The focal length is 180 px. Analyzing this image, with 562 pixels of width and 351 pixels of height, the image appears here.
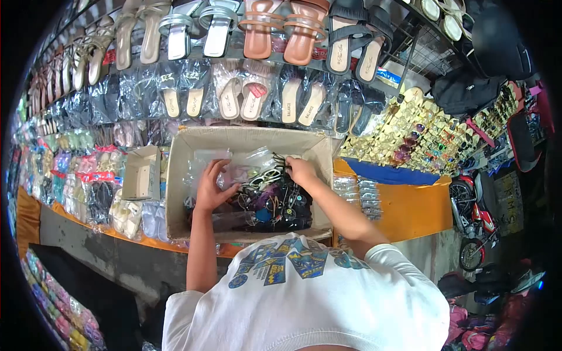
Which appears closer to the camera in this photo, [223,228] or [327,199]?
[327,199]

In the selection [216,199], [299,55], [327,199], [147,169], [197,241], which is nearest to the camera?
[299,55]

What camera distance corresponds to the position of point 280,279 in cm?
22.9

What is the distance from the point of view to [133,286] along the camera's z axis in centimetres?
101.5

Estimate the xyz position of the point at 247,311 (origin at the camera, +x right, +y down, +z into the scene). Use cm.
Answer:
(-4.6, 16.4, 17.9)

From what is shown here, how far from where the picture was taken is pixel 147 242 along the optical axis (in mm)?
655

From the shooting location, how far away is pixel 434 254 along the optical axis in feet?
5.39

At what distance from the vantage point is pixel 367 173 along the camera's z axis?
3.282 feet

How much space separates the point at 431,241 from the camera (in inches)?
66.07

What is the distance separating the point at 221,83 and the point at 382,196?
103.2cm

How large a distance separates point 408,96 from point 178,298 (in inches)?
42.87

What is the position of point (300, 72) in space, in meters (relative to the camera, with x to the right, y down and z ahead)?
(0.047, -0.311, 0.451)

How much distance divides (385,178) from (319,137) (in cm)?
69.9

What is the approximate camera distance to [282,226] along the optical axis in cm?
65.5

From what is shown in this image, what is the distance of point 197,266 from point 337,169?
81.3 centimetres

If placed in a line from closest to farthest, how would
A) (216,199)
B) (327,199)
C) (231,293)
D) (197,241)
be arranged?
1. (231,293)
2. (197,241)
3. (216,199)
4. (327,199)

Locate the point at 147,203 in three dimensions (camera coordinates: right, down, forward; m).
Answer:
(-0.636, 0.107, 0.657)

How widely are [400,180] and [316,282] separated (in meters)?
1.14

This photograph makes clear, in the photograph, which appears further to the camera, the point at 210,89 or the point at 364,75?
the point at 210,89

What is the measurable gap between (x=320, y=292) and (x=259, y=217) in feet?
1.61

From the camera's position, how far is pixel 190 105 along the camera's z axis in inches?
19.48

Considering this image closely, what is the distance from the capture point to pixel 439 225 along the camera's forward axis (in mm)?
1157

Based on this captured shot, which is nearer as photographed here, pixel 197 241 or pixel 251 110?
pixel 197 241
